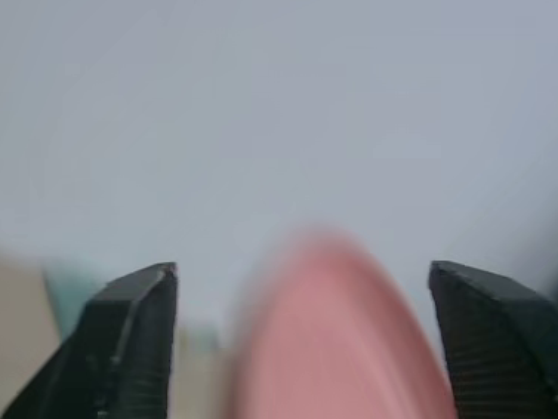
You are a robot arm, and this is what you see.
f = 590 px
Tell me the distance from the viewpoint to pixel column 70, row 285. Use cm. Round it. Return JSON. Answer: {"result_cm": 64}
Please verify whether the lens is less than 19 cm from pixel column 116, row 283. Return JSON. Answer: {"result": true}
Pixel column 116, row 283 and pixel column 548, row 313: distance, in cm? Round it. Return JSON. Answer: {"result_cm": 6}
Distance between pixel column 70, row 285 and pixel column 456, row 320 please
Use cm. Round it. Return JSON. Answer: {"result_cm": 61}
